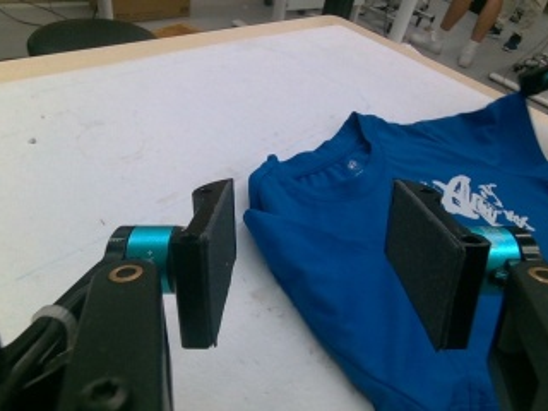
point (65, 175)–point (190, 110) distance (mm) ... 130
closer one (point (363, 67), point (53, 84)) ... point (53, 84)
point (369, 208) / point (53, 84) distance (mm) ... 298
